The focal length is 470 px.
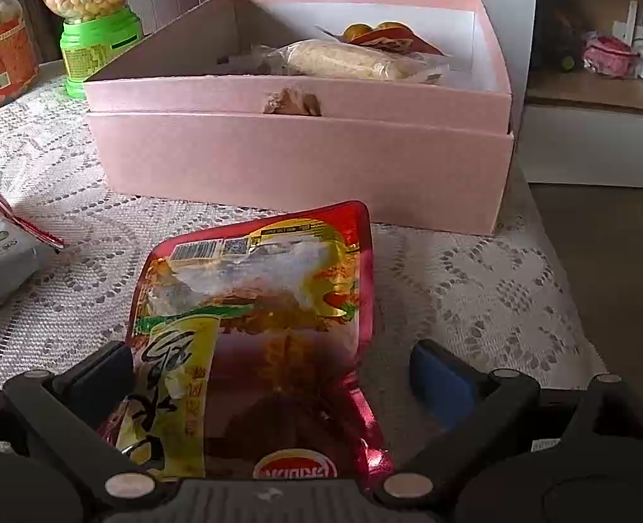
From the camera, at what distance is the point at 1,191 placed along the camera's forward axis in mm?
250

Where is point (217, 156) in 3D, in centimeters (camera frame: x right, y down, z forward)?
(-4.6, -4.7, 20.6)

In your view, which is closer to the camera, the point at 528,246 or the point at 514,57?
the point at 528,246

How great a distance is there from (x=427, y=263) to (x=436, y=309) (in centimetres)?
2.4

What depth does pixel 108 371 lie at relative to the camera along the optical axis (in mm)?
103

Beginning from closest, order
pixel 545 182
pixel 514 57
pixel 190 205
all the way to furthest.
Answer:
pixel 190 205 < pixel 514 57 < pixel 545 182

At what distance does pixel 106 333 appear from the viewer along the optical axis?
0.171 metres

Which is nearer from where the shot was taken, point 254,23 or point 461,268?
point 461,268

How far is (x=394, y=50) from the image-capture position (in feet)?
0.888

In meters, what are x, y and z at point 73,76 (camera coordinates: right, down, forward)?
(-0.209, -0.158, 0.343)

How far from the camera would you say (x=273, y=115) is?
186 mm

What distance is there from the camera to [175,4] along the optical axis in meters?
0.707

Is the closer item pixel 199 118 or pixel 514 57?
pixel 199 118

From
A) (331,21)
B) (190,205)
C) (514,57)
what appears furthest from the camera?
(514,57)

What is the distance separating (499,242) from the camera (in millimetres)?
199

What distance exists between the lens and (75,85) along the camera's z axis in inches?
13.62

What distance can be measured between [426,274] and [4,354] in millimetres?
176

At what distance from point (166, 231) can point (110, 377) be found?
0.121m

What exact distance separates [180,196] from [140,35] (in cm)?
22.3

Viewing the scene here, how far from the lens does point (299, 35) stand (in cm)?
34.2

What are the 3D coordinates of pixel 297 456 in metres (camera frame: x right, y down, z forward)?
(-0.005, 0.046, 0.106)

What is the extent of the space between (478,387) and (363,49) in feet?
0.699

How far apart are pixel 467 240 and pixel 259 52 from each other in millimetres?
197
